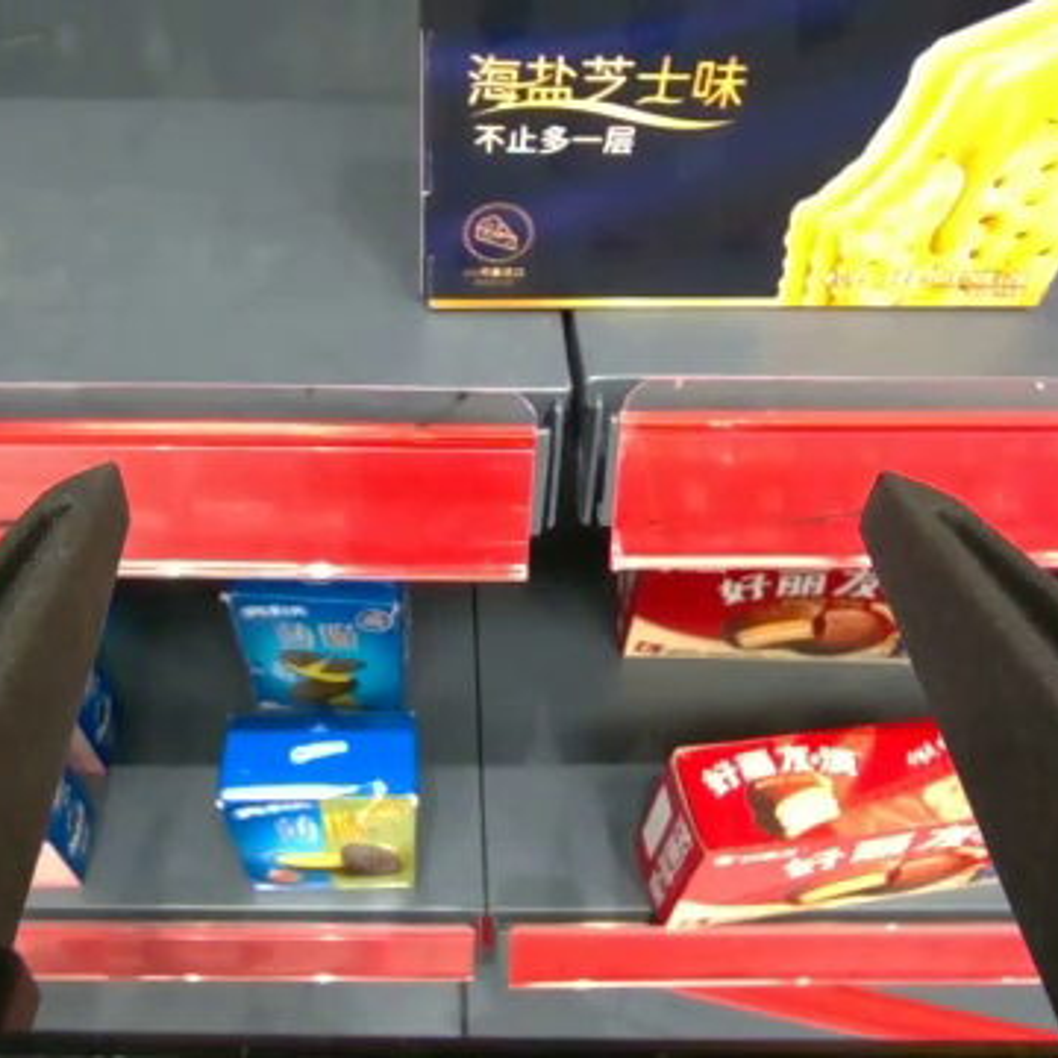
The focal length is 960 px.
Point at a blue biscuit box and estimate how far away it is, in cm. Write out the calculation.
Location: (315, 794)
Edges: (218, 802), (415, 802)
Size in the image = 415 - 218 = 197 px
Physical size ~ 9.7 cm
Depth = focal length * physical size / size in the image = 960 * 9.7 / 197 = 47.3 cm
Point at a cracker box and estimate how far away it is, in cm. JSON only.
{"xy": [703, 151], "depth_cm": 21.9}
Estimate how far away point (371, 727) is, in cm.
48.8
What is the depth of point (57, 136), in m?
0.303
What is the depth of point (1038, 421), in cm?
23.2
